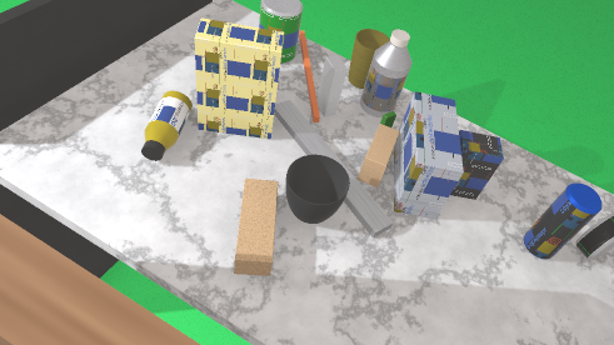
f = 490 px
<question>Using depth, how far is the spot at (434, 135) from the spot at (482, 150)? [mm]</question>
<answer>79</answer>
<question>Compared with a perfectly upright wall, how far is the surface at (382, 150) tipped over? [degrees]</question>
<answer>90</answer>
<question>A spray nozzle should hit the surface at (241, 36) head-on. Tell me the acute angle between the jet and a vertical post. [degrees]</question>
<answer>0</answer>
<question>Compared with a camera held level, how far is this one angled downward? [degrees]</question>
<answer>50</answer>
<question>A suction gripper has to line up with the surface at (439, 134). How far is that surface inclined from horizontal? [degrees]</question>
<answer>0</answer>
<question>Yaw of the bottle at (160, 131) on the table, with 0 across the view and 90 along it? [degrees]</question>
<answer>81</answer>
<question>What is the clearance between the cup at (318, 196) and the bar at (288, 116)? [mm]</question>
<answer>13</answer>
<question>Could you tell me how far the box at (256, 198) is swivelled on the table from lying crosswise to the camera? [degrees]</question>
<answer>89</answer>
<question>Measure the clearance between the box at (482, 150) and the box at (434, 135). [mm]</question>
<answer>8</answer>
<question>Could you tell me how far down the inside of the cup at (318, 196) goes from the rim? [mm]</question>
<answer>64</answer>
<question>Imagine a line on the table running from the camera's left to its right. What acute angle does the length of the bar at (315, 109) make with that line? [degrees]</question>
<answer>84</answer>
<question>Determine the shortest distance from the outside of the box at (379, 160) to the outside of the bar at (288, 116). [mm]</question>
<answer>10</answer>
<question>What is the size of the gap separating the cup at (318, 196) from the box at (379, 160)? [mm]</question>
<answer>51</answer>
